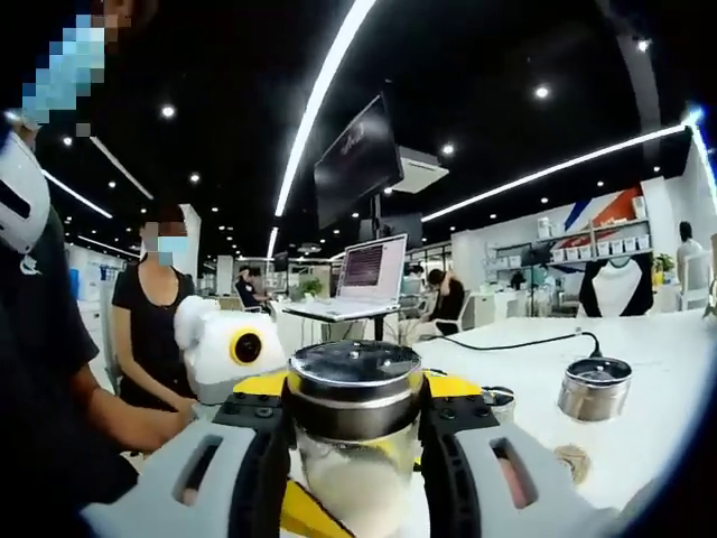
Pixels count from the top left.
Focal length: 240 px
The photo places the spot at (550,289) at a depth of 3.1 m.
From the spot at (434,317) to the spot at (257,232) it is 5.0 m.
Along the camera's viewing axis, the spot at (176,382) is 0.6 m out.
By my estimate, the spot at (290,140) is 2.7 m from the camera.
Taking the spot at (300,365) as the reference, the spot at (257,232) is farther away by 5.6 m.
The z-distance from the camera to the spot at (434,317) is 2.3 m.
